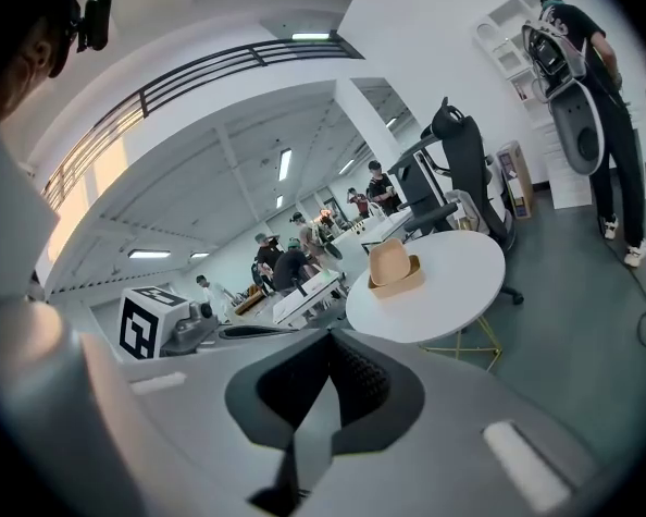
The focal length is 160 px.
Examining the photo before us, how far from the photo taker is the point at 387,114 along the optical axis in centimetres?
343.1

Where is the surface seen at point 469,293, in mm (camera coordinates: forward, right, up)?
(277, 313, -78)

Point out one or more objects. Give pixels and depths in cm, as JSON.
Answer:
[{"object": "table", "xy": [451, 288], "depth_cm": 32.3}, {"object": "container", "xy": [394, 270], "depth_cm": 48.5}]

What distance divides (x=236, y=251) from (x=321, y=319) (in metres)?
4.703

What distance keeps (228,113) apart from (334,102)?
198.7 cm

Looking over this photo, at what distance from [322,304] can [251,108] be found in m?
2.560

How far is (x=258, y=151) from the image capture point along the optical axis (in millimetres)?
2627

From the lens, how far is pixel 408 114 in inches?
139.96

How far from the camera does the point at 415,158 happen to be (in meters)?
1.030

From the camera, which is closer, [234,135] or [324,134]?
[234,135]

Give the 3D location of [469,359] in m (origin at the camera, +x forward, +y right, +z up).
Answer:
(0.594, 0.743, -0.534)

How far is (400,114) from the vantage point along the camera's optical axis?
3658 mm

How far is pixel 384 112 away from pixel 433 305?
16.749 feet

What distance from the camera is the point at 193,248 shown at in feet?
14.742

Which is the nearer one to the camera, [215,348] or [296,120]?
[215,348]

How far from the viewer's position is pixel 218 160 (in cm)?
215.6

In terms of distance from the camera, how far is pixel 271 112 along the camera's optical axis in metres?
1.828

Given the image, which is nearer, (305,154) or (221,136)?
(221,136)
